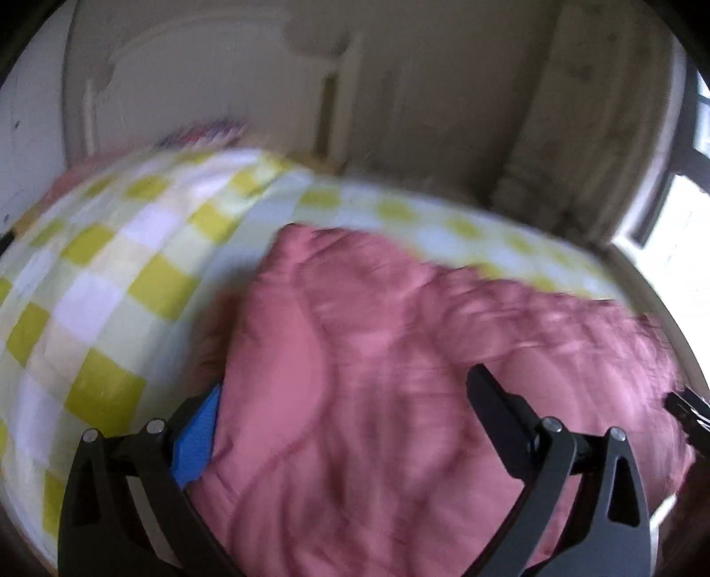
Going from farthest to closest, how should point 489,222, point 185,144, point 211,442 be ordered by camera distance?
point 185,144, point 489,222, point 211,442

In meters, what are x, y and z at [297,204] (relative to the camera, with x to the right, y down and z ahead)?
(-0.082, -0.127, 0.368)

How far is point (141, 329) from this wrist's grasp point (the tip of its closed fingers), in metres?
0.185

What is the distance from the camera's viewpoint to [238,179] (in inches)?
13.94

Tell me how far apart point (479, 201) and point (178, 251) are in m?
1.039

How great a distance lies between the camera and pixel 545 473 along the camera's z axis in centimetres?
4.3

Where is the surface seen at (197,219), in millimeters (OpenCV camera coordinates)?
(-181, -85, 271)

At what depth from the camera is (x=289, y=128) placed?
3.035 feet

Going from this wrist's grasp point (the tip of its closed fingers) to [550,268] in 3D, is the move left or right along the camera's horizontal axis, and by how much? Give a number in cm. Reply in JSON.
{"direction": "right", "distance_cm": 33.4}

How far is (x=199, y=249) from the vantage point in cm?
25.9

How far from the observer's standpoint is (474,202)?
0.931 meters

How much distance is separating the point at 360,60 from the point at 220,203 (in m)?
0.897

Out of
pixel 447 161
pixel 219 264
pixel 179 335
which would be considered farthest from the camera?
pixel 447 161

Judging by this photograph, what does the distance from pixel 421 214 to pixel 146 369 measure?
40.9cm

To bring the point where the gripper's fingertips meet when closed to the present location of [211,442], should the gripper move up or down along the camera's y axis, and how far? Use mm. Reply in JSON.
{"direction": "down", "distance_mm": 20}

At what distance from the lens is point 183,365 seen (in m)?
0.174

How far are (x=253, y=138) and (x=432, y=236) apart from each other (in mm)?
816

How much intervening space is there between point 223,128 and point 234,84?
30.0 cm

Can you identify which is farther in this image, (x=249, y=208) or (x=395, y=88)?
(x=395, y=88)

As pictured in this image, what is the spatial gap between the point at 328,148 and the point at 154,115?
0.881m

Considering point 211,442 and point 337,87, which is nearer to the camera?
point 211,442

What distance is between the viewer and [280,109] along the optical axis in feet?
2.857

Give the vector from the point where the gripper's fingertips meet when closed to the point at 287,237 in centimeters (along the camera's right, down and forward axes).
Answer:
(-4.7, -7.5, 5.6)

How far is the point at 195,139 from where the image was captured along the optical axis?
0.644 meters

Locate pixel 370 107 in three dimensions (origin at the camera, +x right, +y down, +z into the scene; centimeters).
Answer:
(6.3, -72.4, 88.6)

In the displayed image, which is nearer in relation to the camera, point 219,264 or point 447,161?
point 219,264

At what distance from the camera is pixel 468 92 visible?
80.6 centimetres
